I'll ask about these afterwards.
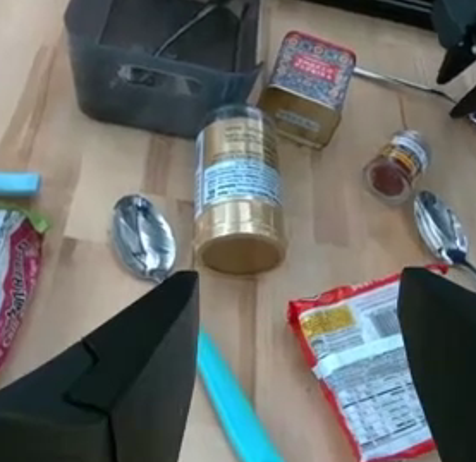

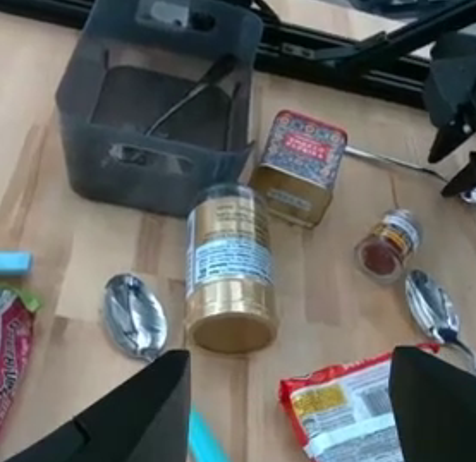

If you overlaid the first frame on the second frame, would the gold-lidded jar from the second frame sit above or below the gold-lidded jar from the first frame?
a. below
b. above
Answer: a
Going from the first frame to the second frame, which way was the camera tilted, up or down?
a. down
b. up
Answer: b
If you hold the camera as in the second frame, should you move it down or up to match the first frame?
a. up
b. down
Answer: b
